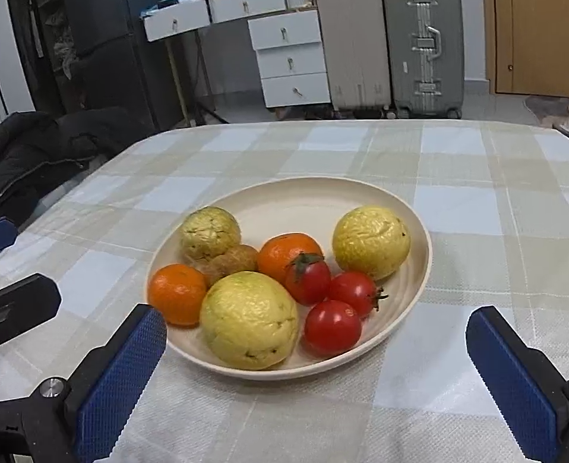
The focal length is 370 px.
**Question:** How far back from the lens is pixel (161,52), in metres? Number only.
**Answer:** 2.017

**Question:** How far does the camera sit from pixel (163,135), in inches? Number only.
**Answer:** 24.8

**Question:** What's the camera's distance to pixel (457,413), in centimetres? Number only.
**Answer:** 15.8

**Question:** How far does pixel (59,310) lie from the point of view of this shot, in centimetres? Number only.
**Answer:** 28.3

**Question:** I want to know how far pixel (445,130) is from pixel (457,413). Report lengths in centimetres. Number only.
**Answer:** 38.3

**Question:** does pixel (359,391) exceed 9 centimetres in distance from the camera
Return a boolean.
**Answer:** True

